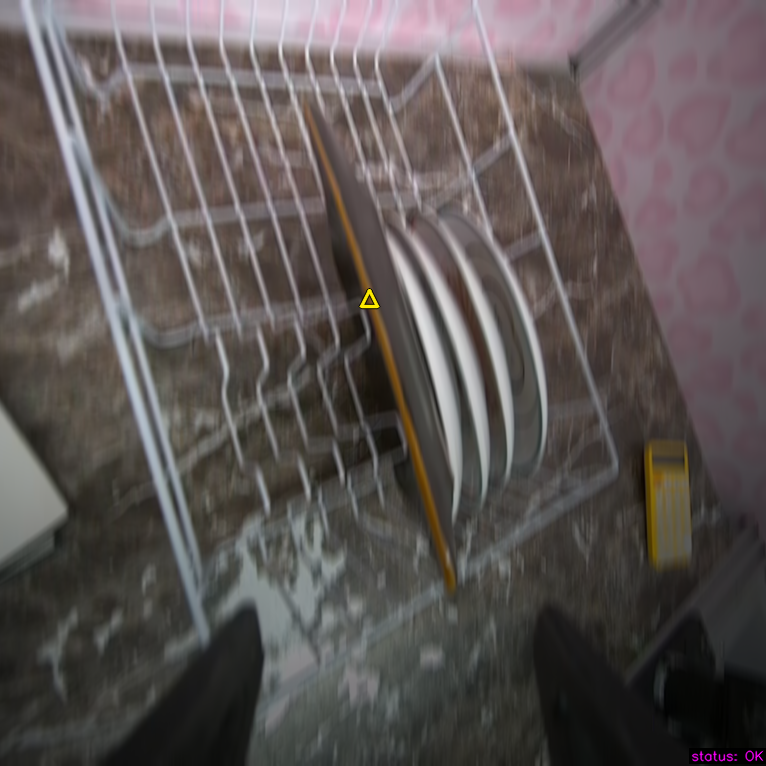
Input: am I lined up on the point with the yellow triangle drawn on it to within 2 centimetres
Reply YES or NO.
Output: NO
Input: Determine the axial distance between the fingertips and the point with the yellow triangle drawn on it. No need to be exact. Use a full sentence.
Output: Depth-wise, along the approach, the point with the yellow triangle drawn on it lies in front of the fingers by 10 centimetres.
